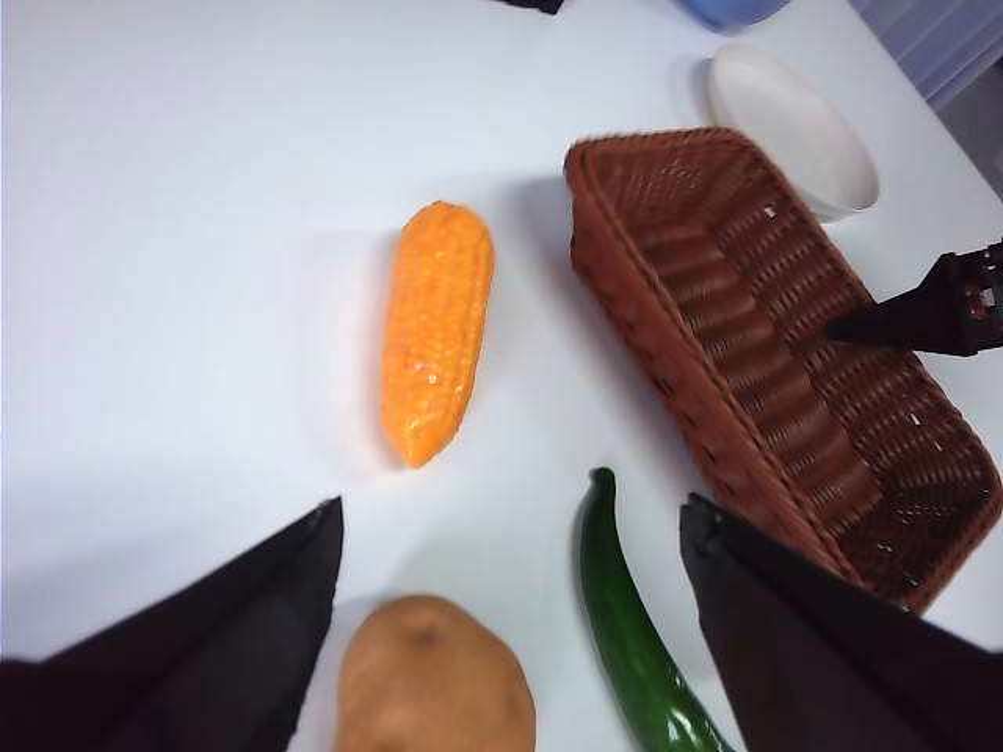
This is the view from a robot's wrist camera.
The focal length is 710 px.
Operator: If the fingers spread to 2 centimetres, is the corn narrow enough for them? Return a boolean.
Robot: False
Operator: Going by the photo, to move the green cucumber to where the corn is, would you go right or left?
Robot: Left.
Operator: Which horizontal direction in the frame leads the basket at [737, 361] to the corn?
Robot: Left.
Operator: To drag the green cucumber across to the corn, does it go up or down in the image?
Robot: Up.
Operator: If the robot picked up the green cucumber, would it need to carry it left or right to reach the white bowl at [792, 127]?
Robot: Right.
Operator: The green cucumber stays put; if you carried the potato there, would you move it right or left across the image?
Robot: Right.
Operator: Compared to the basket at [737, 361], which way vertically is the white bowl at [792, 127] in the image, down or up?
Robot: Up.
